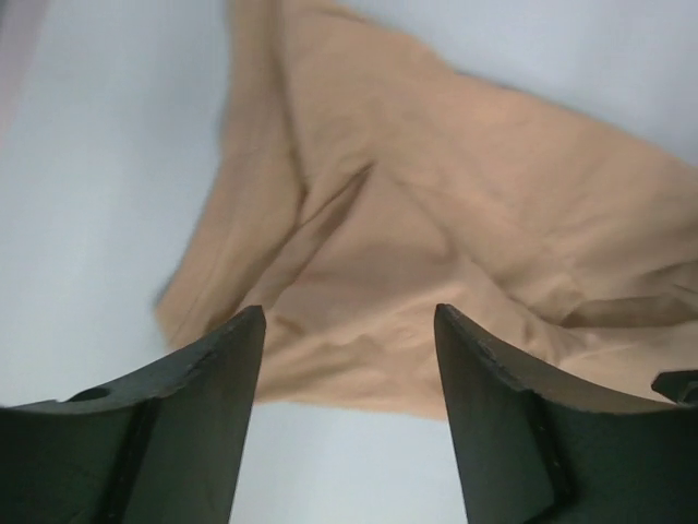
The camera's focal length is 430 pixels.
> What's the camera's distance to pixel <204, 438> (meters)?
0.09 m
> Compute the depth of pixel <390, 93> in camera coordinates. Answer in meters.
0.23 m
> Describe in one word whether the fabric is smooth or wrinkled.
Wrinkled
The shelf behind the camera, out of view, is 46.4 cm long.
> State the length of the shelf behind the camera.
The shelf behind the camera is 46.4 cm long.
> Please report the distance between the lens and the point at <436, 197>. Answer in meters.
0.25 m
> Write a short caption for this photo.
Crumpled tan cloth below a gripper
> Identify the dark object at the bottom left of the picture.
It is one of the gripper's fingers.
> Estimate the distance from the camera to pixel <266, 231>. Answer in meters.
0.24 m
